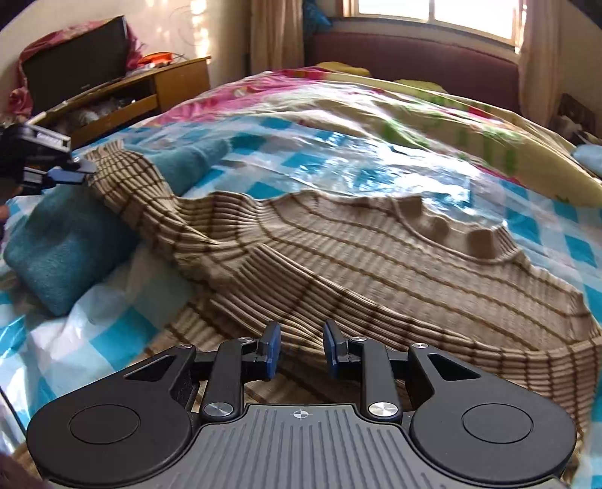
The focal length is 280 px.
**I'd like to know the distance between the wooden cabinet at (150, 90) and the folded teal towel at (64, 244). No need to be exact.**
122 cm

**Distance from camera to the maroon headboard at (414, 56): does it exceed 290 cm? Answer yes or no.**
no

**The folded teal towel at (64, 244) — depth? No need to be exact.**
21 cm

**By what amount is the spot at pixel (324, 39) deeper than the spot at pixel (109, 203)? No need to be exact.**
142 cm

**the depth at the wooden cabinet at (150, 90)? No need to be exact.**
101 cm

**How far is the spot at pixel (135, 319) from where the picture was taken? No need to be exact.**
21 cm

